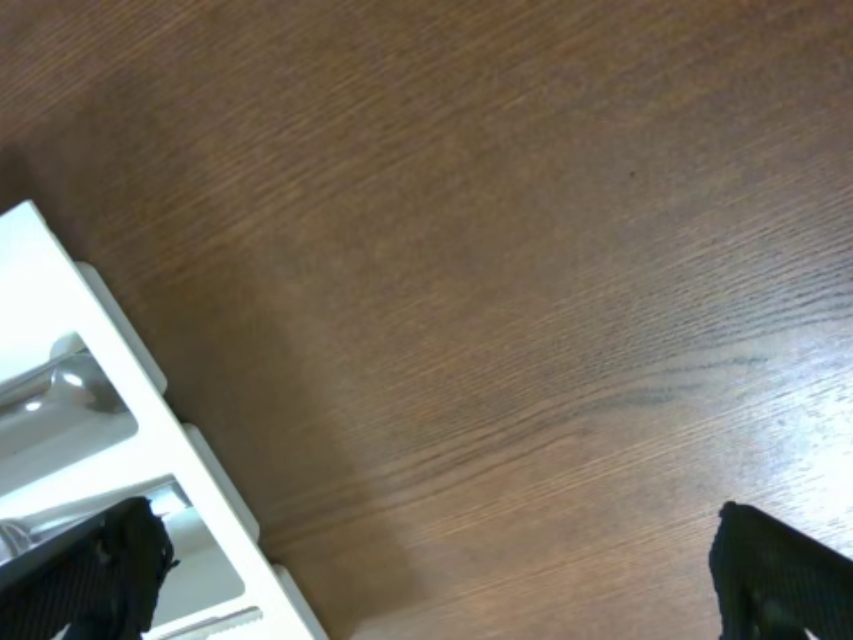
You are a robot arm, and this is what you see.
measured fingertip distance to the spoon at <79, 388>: 0.330 meters
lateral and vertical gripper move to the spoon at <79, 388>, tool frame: left by 0.217 meters / down by 0.111 meters
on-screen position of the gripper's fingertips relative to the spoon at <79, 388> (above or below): below
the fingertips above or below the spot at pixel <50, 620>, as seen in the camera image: above
